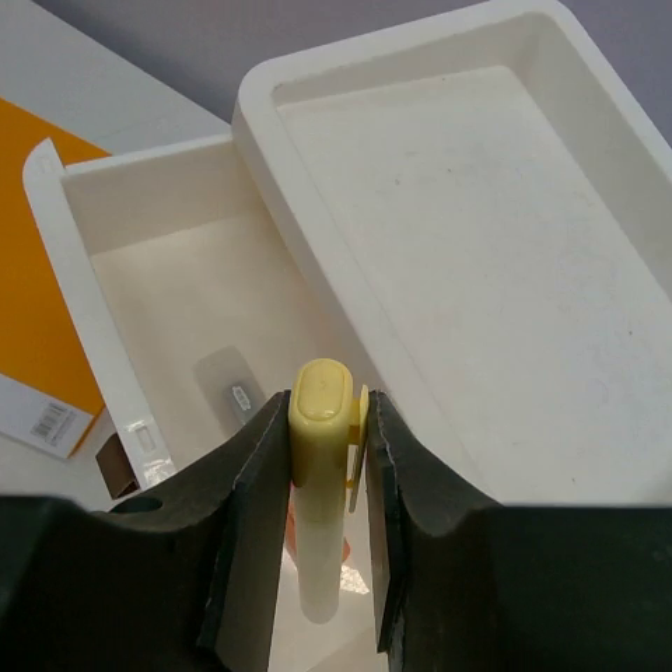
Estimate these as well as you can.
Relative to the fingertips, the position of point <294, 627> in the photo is lower.
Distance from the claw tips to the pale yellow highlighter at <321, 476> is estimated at 0.9 inches.
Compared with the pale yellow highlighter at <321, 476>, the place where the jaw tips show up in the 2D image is higher.
